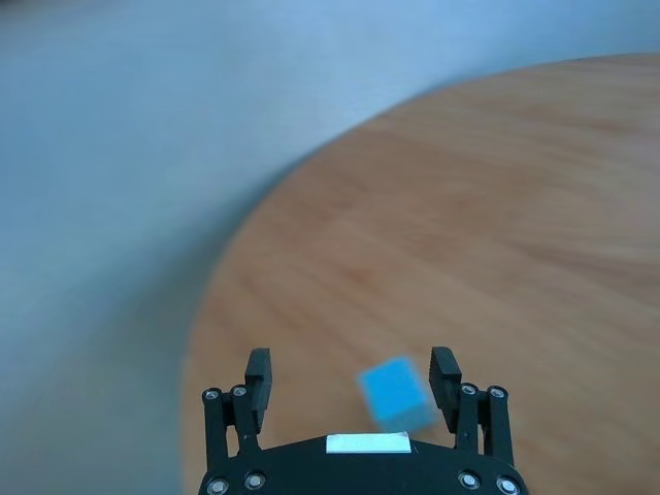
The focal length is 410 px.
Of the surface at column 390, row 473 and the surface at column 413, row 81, the surface at column 413, row 81 is lower.
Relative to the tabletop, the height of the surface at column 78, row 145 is 4.9 inches.
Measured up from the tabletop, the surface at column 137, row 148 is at 3.8 inches.
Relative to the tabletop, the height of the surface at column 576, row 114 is 0.0 inches.
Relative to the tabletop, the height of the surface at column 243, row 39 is 5.6 inches.
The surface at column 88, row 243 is 1.2 inches above the tabletop.
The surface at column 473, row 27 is 1.7 inches above the tabletop.
